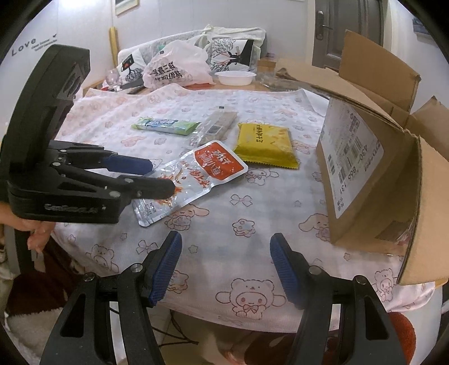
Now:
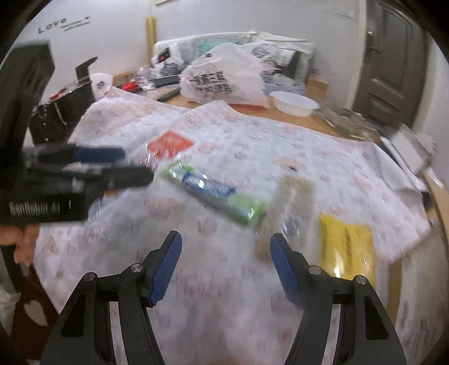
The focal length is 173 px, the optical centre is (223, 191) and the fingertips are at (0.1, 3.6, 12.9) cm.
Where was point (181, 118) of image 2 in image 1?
[145, 98]
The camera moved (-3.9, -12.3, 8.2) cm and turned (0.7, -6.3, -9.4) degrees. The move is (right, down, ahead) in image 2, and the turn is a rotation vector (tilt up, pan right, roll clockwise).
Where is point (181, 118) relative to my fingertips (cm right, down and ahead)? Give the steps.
Match in image 1: (145, 98)
Lens distortion: too large to triangulate
Depth ≈ 30.8 cm
Right of the camera ≈ -8.1 cm
Down from the camera ≈ -14.1 cm
From the fingertips = (right, down, depth) - fingertips = (-8.1, -14.1, 30.8) - (0.1, 3.6, 12.9) = (-8.2, -17.7, 17.9) cm
Between the fingers? no
